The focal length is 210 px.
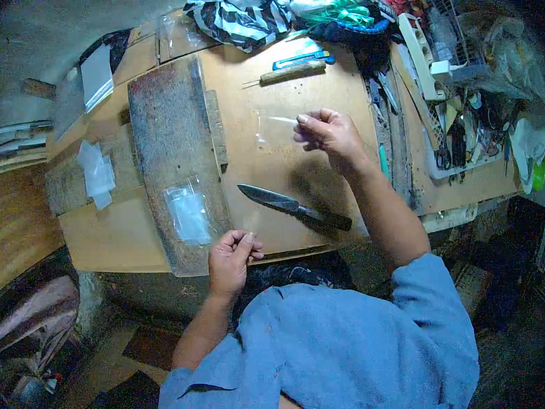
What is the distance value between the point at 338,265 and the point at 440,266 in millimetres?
218

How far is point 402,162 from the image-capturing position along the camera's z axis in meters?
0.427

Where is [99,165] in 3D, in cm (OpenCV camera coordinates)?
(-43.2, -9.8, 38.6)

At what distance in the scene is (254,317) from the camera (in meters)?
0.315

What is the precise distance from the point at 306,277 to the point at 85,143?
2.200 ft

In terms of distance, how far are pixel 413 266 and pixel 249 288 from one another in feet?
1.158

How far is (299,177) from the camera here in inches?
16.97

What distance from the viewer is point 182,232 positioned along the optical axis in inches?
16.31

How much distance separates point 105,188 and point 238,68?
435 mm

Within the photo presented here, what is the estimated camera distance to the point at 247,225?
461mm

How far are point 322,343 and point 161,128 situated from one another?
45.8 centimetres

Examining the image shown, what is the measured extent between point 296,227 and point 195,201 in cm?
21.9

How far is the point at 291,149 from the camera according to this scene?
0.421 metres

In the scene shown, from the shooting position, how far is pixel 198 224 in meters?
0.411

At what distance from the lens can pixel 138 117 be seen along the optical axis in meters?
0.351

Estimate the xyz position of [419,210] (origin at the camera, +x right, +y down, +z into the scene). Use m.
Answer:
(0.379, 0.017, 0.444)

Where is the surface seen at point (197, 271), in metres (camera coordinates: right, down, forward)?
(-0.173, 0.156, 0.450)

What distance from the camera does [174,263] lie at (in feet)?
1.462
